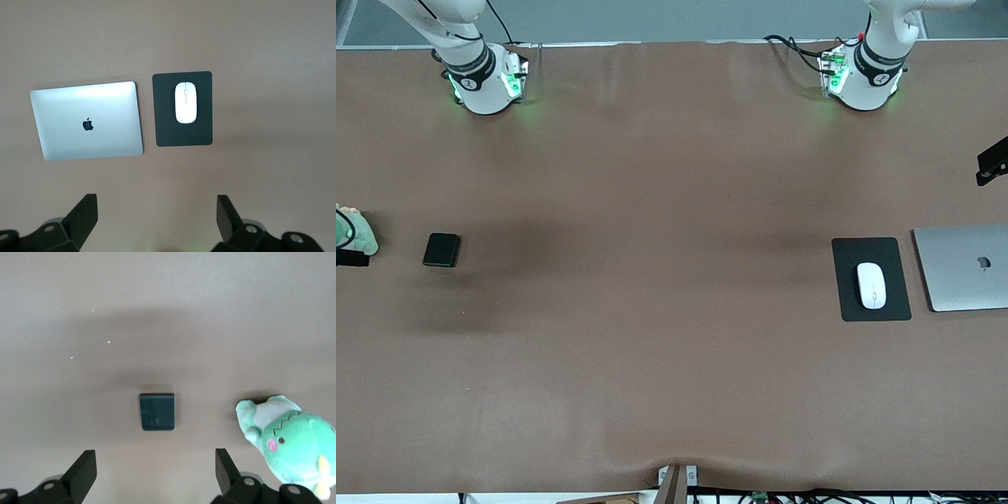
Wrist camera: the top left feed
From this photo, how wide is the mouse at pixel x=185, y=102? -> 0.060 metres.
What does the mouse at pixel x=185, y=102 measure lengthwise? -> 0.115 metres.
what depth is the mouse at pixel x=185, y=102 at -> 0.565 metres.
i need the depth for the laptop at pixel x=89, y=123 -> 0.586 metres.
